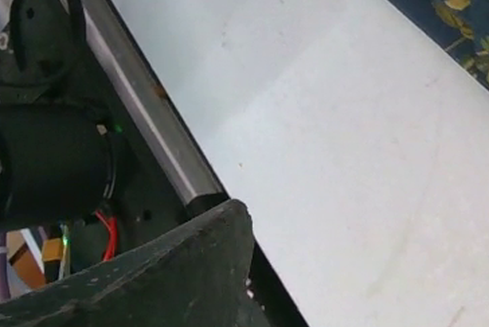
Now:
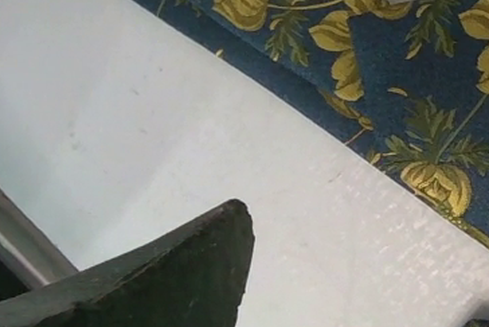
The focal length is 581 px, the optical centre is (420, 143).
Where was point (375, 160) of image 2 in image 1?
[468, 65]
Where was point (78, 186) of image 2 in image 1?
[219, 77]
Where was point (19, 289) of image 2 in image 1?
[152, 160]
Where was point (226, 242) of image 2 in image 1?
on the gripper
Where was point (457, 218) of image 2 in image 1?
out of view
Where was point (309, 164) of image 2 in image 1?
[412, 70]
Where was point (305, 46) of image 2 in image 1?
out of view
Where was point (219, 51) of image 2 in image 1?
out of view
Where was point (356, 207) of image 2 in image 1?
[445, 111]
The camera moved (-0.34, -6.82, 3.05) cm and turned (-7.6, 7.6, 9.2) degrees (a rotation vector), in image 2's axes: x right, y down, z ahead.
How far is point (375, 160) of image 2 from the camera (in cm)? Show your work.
Match in image 1: (468, 65)
Lens distortion: small
With the camera's turn undone = (468, 65) rotated by (7.6, -7.6, -9.2) degrees = (372, -16)
Disparity in y = -16 - 160 = -176 px
Pixels from centre = -16 - 143 = -159 px
Depth = (focal length · move down - pixels from centre · move ahead) / disparity = (581 · (-6.82) - (-159) · 3.05) / (-176) = (-3962.42 - (-484.95)) / (-176) = -3477.47 / (-176) = 19.8 cm
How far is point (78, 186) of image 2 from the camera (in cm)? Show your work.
Match in image 1: (219, 77)
Lens distortion: small
With the camera's turn undone = (219, 77) rotated by (7.6, -7.6, -9.2) degrees = (107, 34)
Disparity in y = 34 - 186 = -152 px
Pixels from centre = 34 - 143 = -109 px
Depth = (focal length · move down - pixels from centre · move ahead) / disparity = (581 · (-6.82) - (-109) · 3.05) / (-152) = (-3962.42 - (-332.45)) / (-152) = -3629.97 / (-152) = 23.9 cm
